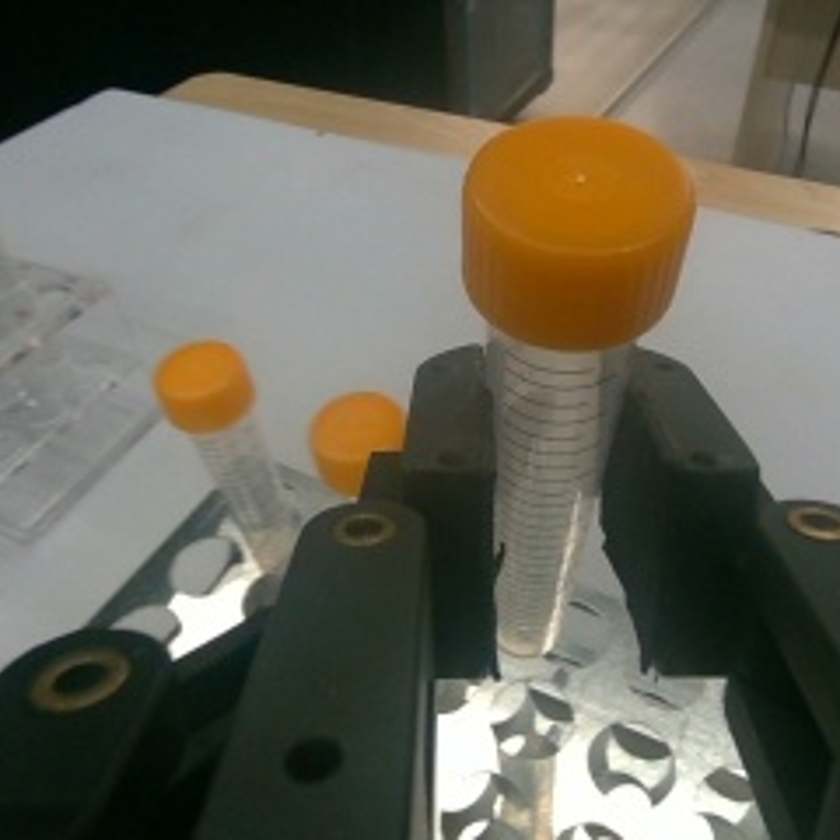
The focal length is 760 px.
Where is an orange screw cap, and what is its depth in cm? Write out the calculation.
Position in the image: (355, 428)
Edge pixels: (318, 472), (390, 400)
Span in the image = √((390 - 318)² + (472 - 400)²) = 102 px
Actual span ≈ 2.1 cm
Depth = focal length × actual span / span in the image = 760 × 2.1 / 102 = 15.6 cm
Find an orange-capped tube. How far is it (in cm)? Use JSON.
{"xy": [579, 190], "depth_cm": 5.9}
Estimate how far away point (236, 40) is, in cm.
118.8
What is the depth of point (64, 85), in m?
0.942
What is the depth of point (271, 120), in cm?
55.8
